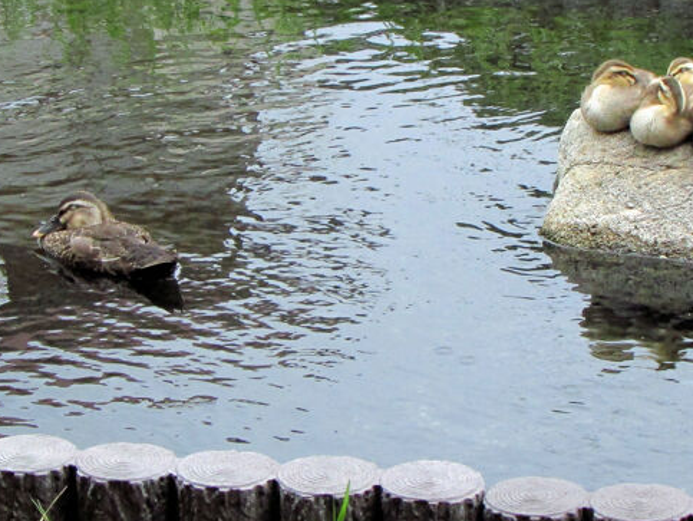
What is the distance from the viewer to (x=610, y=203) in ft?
48.4

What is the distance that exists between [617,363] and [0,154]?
418 centimetres

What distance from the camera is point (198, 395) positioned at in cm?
1230

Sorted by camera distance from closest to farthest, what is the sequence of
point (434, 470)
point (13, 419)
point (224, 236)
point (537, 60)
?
point (434, 470) < point (13, 419) < point (224, 236) < point (537, 60)

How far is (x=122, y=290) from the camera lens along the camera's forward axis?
45.7ft

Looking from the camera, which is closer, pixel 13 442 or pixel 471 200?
pixel 13 442

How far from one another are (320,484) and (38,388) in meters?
2.65

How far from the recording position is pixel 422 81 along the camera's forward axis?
17923 mm

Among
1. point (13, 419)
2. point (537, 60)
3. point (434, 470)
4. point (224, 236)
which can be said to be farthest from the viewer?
point (537, 60)

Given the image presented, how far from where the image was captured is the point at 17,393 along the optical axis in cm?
1244

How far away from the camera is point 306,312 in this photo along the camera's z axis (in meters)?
13.5

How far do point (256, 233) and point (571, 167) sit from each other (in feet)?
4.25

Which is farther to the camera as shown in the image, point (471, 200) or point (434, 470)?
point (471, 200)

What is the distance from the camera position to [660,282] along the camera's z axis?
561 inches

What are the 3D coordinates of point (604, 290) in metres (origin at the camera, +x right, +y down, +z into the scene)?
(0.90, 0.10, 14.05)

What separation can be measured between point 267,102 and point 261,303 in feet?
12.5

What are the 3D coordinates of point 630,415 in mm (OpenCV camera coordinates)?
(850, 463, 12075)

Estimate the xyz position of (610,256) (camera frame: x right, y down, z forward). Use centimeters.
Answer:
(96, -2, 1462)

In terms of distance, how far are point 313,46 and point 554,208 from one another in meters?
4.25

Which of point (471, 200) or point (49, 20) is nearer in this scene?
point (471, 200)

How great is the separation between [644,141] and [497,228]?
66 centimetres

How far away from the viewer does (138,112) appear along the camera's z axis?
56.3 feet

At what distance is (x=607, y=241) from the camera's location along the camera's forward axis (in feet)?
48.1
